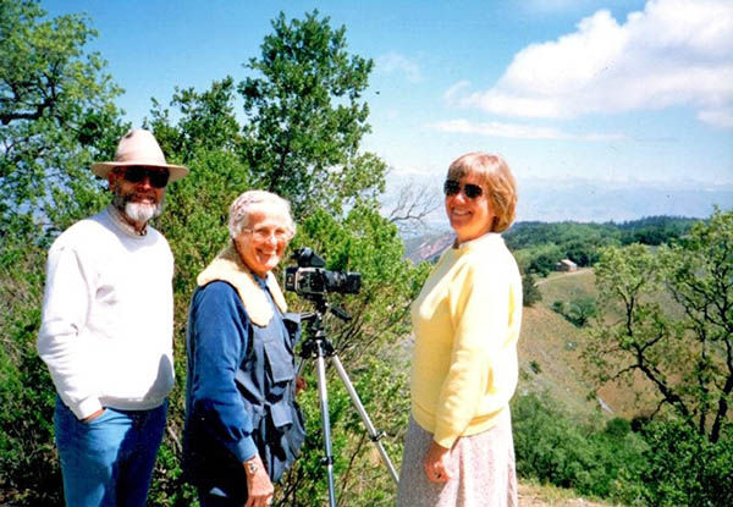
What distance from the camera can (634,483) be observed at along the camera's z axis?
13750mm

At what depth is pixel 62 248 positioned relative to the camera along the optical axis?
164 centimetres

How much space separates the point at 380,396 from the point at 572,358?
152 feet

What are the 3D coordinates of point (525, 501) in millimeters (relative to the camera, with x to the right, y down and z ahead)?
(2215, 3445, 7086)

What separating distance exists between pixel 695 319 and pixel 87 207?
15601 millimetres

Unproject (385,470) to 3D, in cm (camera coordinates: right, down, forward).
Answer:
(14, 159, 373)

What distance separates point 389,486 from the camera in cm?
387

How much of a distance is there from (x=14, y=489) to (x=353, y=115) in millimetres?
9938

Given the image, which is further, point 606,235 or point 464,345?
point 606,235

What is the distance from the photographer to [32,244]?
5.18 m

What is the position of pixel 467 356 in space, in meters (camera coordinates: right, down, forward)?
(0.30, 0.30, 1.49)

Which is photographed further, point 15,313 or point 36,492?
point 15,313

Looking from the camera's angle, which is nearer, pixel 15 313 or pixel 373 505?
pixel 373 505

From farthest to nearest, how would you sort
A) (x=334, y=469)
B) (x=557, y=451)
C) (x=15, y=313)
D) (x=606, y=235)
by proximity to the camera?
1. (x=606, y=235)
2. (x=557, y=451)
3. (x=15, y=313)
4. (x=334, y=469)

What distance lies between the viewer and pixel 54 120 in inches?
484

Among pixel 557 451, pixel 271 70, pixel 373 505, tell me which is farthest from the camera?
pixel 557 451

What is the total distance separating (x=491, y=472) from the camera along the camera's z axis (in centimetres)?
164

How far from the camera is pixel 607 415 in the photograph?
3650 centimetres

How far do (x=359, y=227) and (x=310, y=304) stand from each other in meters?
0.72

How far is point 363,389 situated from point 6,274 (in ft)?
12.3

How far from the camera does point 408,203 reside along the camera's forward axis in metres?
13.3

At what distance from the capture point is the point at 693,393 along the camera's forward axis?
14.1 metres

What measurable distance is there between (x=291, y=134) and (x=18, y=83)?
7.02 meters
